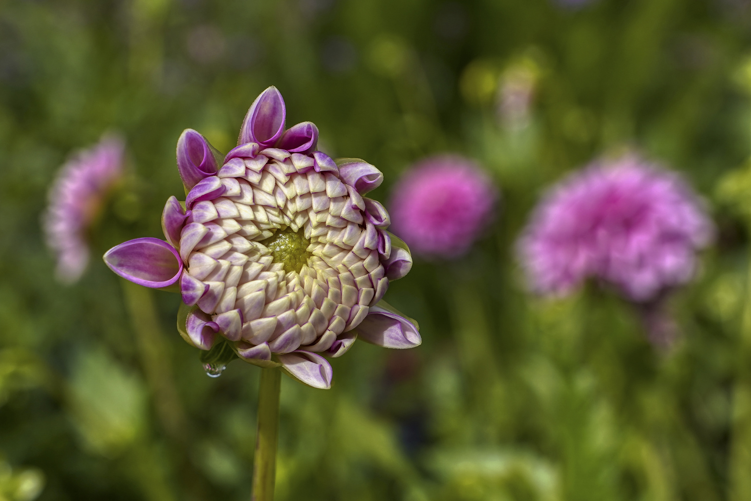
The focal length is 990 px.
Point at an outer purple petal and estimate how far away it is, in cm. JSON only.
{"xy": [146, 262], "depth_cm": 21.9}
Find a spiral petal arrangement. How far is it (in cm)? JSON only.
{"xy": [276, 249], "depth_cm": 23.0}
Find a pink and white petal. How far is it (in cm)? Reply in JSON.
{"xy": [389, 327], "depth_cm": 22.6}
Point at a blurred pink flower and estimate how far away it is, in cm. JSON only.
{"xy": [616, 230], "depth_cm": 45.9}
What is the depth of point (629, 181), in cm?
46.9
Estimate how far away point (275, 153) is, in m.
0.226
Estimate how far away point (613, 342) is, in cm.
50.6
